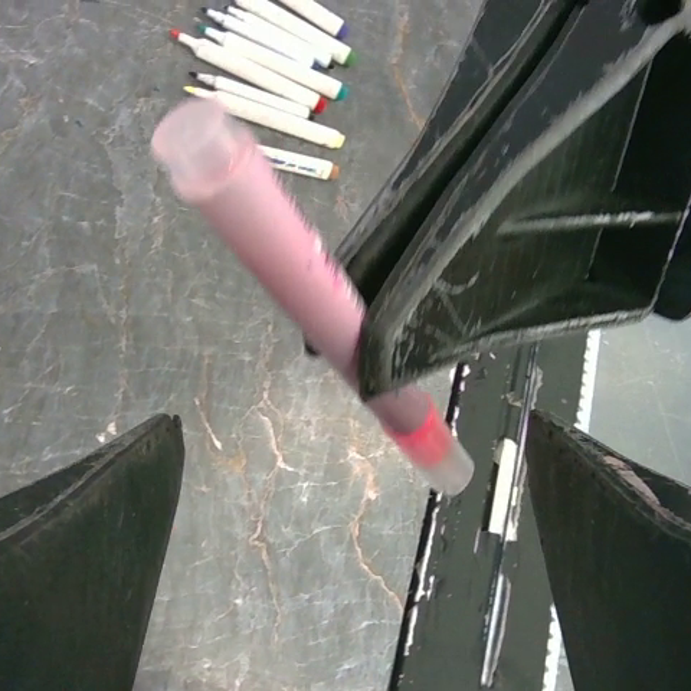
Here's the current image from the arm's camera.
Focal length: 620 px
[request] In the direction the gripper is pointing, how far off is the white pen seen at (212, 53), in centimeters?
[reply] 33.6 centimeters
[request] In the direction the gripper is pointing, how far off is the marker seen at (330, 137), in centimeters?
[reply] 31.3 centimeters
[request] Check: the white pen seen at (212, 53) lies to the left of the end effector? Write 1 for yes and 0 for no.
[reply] 1
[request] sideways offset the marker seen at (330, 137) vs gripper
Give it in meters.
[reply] 0.016 meters left
